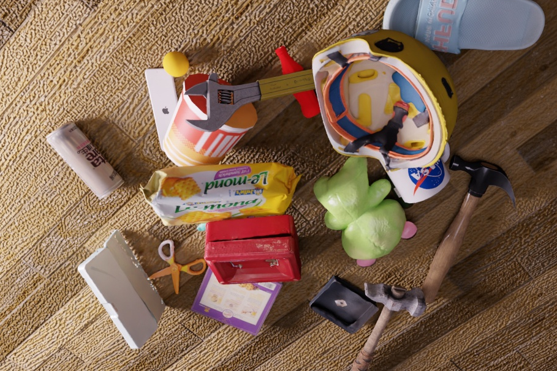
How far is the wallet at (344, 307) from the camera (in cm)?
112.6
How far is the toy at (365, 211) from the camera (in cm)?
99.3
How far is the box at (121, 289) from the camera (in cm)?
105.9
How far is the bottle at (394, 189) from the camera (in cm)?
99.9
